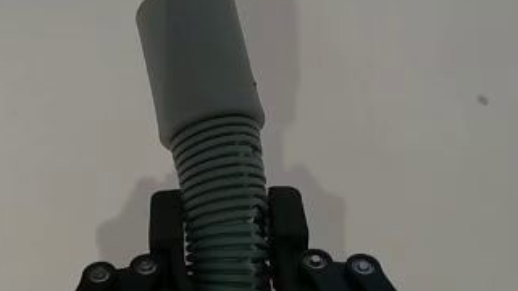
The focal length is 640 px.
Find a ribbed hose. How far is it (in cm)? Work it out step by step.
Position in the image: (218, 152)
Edge pixels: (186, 233), (263, 227)
Size in the image = √((263 − 186)² + (233 − 227)²) = 77 px
True size ≈ 2.0 cm
Distance from the camera = focal length × true size / size in the image = 640 × 2.0 / 77 = 16.6 cm
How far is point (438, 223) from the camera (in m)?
0.268
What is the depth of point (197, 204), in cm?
16.4
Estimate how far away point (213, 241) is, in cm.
16.0
